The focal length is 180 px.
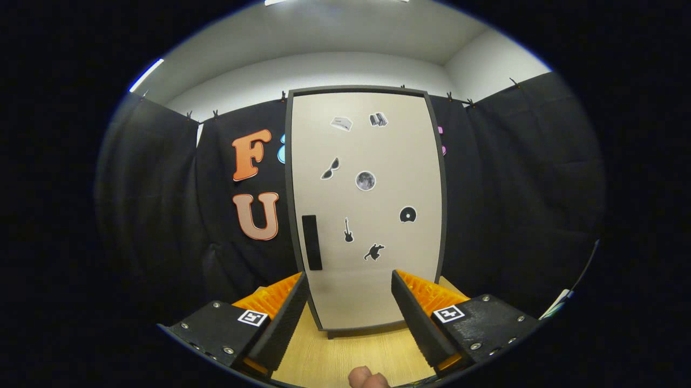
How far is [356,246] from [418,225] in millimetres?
165

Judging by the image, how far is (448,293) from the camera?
9.0 centimetres

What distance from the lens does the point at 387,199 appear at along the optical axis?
40.2cm

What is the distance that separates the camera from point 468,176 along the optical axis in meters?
0.987

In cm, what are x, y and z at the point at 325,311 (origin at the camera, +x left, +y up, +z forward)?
(7.1, -36.9, 41.7)

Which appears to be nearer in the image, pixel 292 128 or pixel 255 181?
pixel 292 128

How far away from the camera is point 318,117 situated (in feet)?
1.241

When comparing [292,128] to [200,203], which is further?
[200,203]

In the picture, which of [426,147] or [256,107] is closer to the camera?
[426,147]

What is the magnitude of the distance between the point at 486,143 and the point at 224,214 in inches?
67.65

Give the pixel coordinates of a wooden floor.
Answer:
(346,356)

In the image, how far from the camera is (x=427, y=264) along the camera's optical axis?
1.393 feet

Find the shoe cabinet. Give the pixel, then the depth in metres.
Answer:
(367, 162), 0.393 metres

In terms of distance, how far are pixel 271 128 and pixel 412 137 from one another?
875mm

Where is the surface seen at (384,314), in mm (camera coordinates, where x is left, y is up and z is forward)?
(-107, -406, 432)

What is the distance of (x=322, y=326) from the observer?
424mm

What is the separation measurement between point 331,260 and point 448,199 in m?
0.946

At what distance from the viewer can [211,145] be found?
876 mm

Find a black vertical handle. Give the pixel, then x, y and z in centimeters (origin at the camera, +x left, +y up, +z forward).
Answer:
(312, 242), at (8.7, -11.2, 39.6)

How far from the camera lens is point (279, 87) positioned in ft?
3.444
